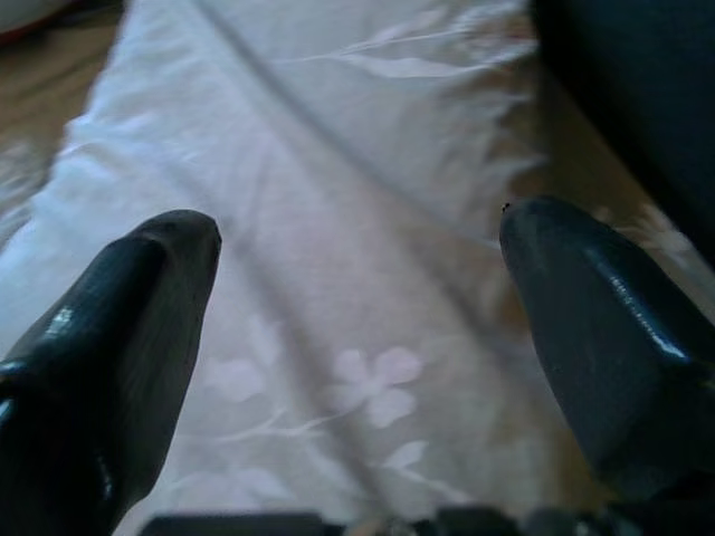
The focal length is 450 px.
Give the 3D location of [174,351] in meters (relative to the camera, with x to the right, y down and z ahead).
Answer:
(-0.030, 0.015, 0.075)

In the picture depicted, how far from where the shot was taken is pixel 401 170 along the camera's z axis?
226 millimetres

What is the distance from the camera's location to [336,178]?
0.23m

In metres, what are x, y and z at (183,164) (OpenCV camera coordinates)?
(-0.097, -0.055, 0.253)

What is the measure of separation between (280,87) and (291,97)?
0.038ft

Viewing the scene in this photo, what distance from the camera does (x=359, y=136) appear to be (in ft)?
0.78

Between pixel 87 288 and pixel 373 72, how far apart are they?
231mm

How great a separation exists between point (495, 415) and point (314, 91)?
19.5 centimetres

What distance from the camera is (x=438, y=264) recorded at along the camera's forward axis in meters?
0.20

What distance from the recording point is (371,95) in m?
0.25

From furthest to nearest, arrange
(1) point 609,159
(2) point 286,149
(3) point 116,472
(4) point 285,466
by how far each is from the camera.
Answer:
(1) point 609,159 → (2) point 286,149 → (4) point 285,466 → (3) point 116,472

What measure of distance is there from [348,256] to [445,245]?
4.5 centimetres

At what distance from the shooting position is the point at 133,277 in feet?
0.21

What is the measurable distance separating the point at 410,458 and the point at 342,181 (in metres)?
0.13

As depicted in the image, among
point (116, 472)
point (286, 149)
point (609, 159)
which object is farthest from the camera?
point (609, 159)

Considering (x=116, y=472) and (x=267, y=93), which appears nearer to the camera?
(x=116, y=472)

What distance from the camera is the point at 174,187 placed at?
247 millimetres

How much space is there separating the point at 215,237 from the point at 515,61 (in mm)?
221

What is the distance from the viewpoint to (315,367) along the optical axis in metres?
0.19

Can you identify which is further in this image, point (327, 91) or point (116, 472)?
point (327, 91)

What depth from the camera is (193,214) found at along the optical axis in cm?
9.6

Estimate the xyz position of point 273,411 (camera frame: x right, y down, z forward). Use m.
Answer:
(-0.035, 0.061, 0.185)
